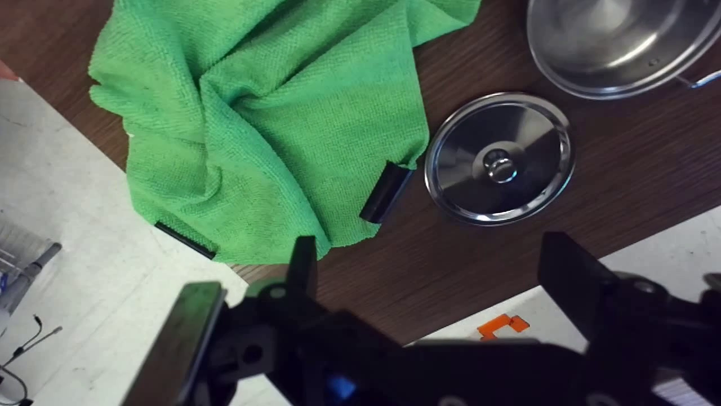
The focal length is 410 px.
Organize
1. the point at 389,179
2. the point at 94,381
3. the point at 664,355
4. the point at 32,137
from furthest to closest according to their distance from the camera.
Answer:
the point at 94,381
the point at 32,137
the point at 389,179
the point at 664,355

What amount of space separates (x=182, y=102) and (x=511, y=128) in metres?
0.202

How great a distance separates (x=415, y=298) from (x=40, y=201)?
1207 mm

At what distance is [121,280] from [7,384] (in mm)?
803

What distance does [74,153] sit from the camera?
3.423 ft

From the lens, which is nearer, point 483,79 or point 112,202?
point 483,79

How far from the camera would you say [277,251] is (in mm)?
306

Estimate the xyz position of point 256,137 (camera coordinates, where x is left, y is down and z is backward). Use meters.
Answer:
(0.064, -0.040, -0.250)

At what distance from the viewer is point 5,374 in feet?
5.034

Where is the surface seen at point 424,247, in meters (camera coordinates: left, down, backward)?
(-0.048, 0.034, -0.320)

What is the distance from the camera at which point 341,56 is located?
230 mm

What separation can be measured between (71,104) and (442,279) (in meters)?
0.292

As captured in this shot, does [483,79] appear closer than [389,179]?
Yes

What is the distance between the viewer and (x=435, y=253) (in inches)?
12.71

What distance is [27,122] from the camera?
3.284ft

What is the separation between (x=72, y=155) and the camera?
1.046 meters

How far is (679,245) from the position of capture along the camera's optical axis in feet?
3.866

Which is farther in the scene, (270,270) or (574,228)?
(270,270)

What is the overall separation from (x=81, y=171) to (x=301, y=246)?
116.5 centimetres

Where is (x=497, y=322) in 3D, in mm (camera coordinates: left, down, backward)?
(-417, 366, -1275)

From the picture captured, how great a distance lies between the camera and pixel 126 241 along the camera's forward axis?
1188mm

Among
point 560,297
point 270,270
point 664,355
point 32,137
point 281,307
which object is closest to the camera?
point 664,355

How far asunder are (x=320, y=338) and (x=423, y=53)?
200 mm
